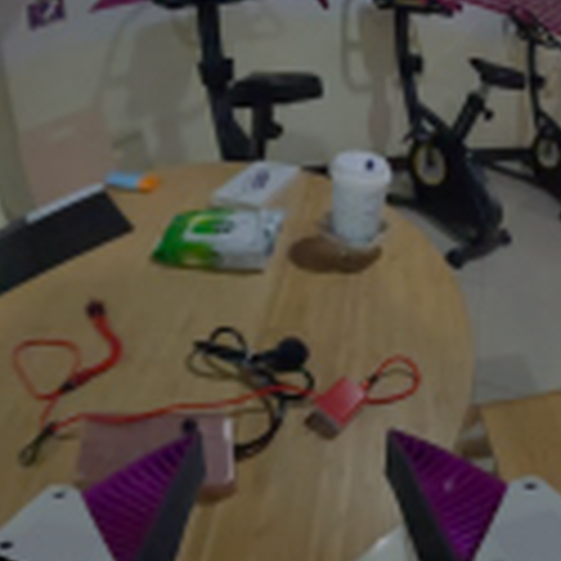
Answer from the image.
<question>what depth is point (235,347) at
A rough figure will do.</question>
<answer>0.5 m.</answer>
<question>I want to know how far point (531,33) is from the camera. A rough figure will do.</question>
<answer>2.0 m.</answer>
<question>distance from camera to point (78,42)? A rough figure will do.</question>
<answer>1.5 m.</answer>
<question>What is the depth separation between point (253,473) and point (38,172), the farther of the two? A rough figure will do.</question>
<answer>0.9 m.</answer>
<question>If I'm looking through this camera, how far away is point (549,208)? A rough figure will do.</question>
<answer>2.4 m.</answer>
<question>Less than 0.9 m between the lens and point (100,87)? Yes or no?</question>
<answer>No.</answer>
